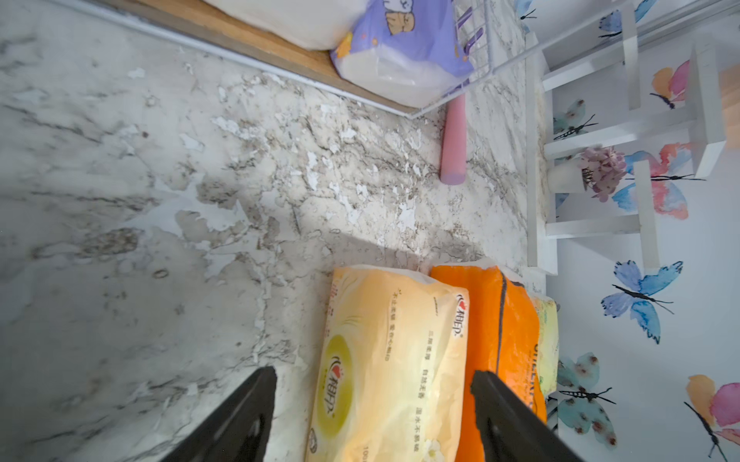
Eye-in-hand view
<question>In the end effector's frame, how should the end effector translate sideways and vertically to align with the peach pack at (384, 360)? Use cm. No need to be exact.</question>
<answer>right: 1 cm, down: 3 cm</answer>
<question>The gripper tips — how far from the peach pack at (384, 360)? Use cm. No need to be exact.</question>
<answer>4 cm</answer>
